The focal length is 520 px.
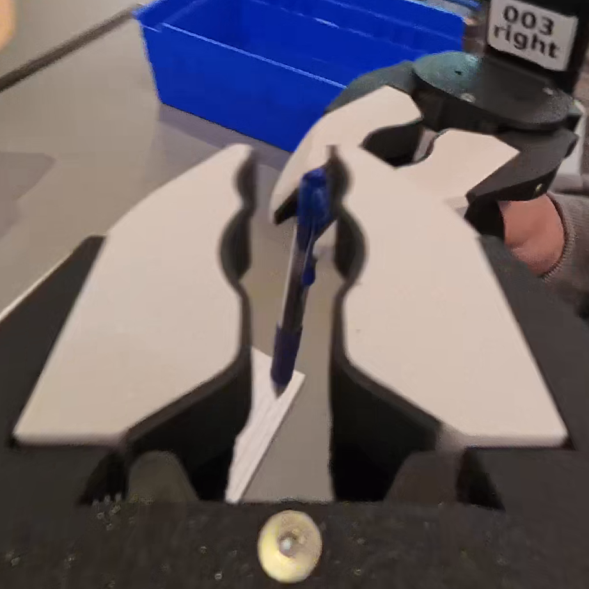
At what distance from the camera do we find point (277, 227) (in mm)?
446

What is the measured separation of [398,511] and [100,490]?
0.111 ft

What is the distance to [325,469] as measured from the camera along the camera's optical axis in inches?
13.41

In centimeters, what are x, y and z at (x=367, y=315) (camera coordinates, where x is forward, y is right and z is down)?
(8.0, 1.1, 0.2)

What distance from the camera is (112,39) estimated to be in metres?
0.592

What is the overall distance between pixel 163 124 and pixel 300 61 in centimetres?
20.6

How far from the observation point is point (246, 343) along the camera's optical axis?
7.7cm

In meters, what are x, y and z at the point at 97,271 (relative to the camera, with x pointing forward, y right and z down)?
(0.087, -0.033, -0.005)

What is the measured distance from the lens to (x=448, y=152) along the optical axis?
18.8 cm

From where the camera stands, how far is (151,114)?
1.695 ft

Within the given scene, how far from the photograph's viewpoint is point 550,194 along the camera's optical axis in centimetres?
28.4

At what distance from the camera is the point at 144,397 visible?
0.071m

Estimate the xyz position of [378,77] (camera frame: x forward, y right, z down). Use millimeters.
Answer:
(222, 39, -102)

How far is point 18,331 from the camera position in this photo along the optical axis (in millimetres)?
79
